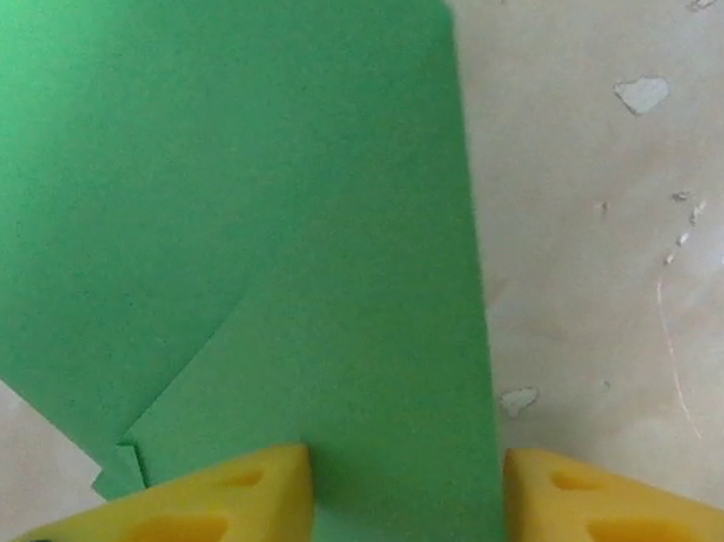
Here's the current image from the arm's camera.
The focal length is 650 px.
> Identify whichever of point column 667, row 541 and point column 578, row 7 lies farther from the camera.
Point column 578, row 7.
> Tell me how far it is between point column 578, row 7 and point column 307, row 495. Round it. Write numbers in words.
Nine centimetres.
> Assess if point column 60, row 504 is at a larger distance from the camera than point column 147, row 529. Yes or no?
Yes.
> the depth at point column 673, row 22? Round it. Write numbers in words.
Ten centimetres.
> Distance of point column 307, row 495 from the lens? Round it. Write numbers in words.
Nine centimetres.
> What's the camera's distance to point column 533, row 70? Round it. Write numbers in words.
Eleven centimetres.
